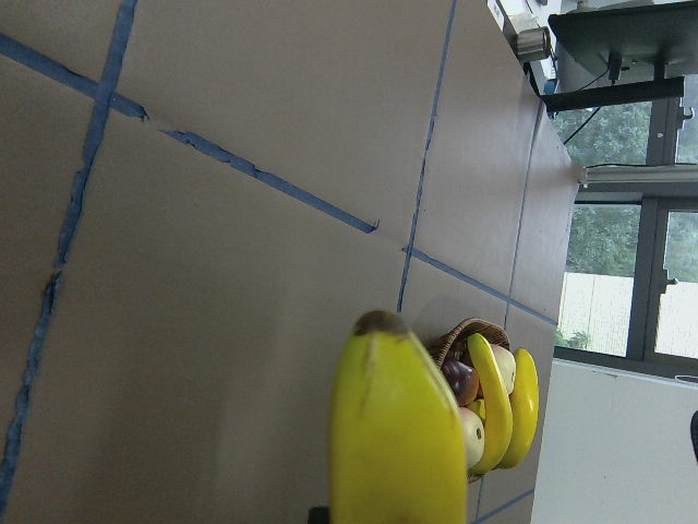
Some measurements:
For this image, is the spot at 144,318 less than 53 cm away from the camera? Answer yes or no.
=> Yes
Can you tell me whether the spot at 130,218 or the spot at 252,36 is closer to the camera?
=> The spot at 130,218
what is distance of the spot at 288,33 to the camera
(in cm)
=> Approx. 42.1 cm
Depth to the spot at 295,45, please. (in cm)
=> Approx. 42.8 cm
